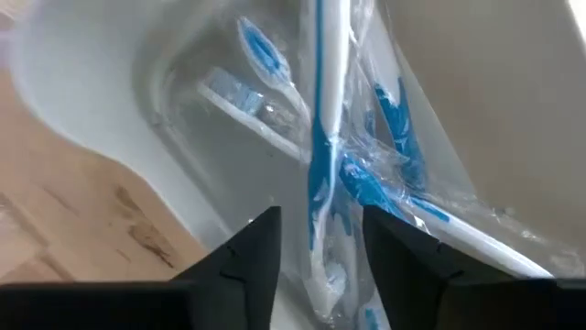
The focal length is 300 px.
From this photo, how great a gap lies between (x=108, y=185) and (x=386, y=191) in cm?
13.5

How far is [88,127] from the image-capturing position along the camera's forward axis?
0.456ft

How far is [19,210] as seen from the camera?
0.468ft

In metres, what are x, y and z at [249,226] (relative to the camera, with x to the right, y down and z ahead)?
(-0.014, 0.018, 0.084)

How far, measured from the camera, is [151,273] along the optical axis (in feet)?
0.518

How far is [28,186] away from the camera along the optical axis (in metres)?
0.142

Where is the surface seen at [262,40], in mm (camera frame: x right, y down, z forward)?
(-17, -55, 132)

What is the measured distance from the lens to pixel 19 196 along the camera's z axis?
0.465 feet

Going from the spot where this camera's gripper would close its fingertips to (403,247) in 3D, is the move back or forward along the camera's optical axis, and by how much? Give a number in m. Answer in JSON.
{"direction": "back", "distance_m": 0.036}

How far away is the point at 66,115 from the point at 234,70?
0.266 feet

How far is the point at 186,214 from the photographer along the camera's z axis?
0.506 feet

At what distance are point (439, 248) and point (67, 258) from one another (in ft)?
0.569

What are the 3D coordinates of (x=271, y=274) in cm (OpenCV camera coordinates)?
(-0.8, 3.1, 8.4)

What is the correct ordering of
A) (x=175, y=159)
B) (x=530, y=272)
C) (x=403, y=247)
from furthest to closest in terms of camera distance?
1. (x=175, y=159)
2. (x=530, y=272)
3. (x=403, y=247)

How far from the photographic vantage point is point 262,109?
0.142 m

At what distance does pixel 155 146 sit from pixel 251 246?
10.2 centimetres

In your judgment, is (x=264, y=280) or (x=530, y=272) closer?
(x=264, y=280)

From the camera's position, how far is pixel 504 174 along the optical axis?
130mm

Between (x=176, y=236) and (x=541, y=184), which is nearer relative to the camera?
(x=541, y=184)

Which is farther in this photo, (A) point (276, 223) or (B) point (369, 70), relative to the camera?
(B) point (369, 70)

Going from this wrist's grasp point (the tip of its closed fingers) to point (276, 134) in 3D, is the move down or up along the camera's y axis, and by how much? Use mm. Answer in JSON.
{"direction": "up", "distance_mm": 33}

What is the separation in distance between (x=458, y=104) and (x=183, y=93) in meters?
0.127

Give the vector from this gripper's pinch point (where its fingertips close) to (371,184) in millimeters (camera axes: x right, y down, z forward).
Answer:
(19, -10, 14)

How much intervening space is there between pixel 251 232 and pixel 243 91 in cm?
8.2

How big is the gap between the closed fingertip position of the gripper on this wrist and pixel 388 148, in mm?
45

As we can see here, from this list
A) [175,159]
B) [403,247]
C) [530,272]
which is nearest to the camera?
[403,247]

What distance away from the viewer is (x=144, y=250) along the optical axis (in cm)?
15.6
